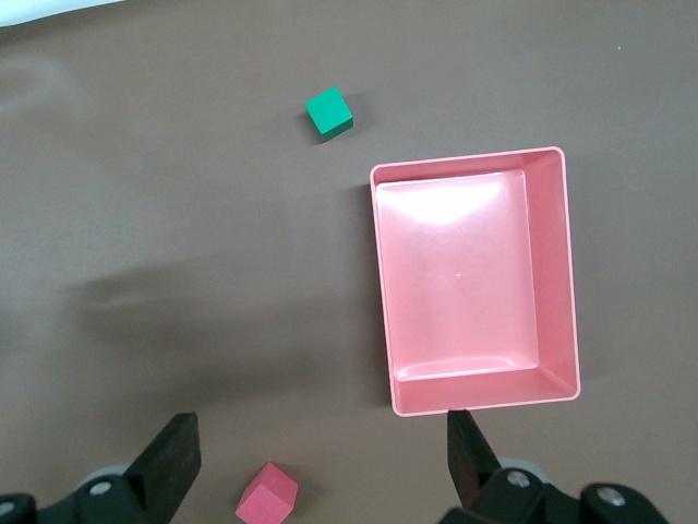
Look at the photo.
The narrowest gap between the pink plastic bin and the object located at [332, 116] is 8 cm.
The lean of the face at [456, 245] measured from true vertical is 90°.
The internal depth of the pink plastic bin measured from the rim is 9 cm.
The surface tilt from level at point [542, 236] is 85°.
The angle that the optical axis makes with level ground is 86°.
